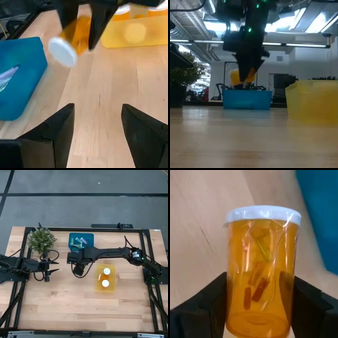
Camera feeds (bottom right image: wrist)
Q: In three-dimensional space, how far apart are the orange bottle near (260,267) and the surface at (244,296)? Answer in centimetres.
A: Best guess: 1.6 centimetres.
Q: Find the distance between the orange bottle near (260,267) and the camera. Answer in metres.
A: 0.075 metres or so.
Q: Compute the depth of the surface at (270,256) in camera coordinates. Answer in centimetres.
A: Roughly 7.6 centimetres from the viewpoint.
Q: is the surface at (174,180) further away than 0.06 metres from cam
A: yep
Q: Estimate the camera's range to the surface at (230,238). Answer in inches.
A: That's 3.3 inches.
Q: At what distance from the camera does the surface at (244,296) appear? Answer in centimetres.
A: That's 7.4 centimetres.
